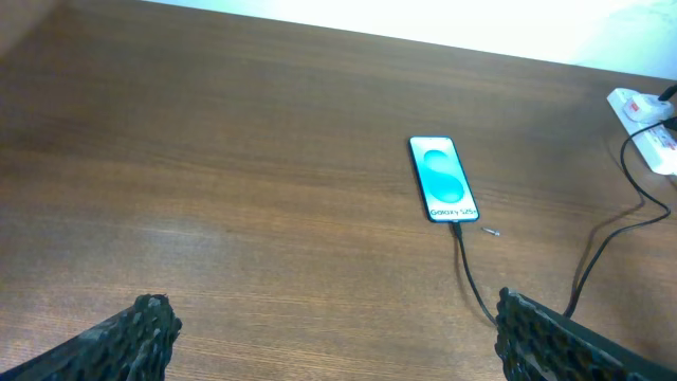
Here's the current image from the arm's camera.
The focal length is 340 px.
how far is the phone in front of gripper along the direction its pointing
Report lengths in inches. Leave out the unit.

15.6

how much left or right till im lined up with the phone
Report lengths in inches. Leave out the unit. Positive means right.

6.0

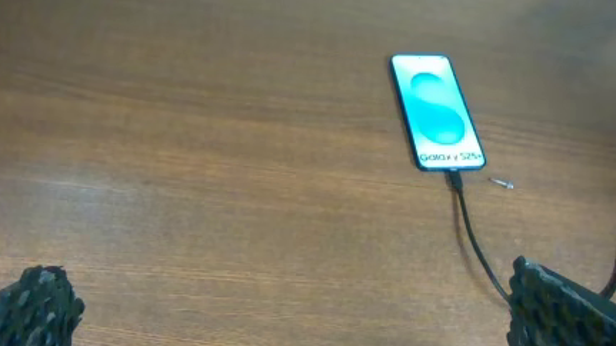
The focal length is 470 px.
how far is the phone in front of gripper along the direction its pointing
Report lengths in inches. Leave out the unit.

14.6

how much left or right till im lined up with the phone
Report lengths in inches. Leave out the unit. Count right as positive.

6.1

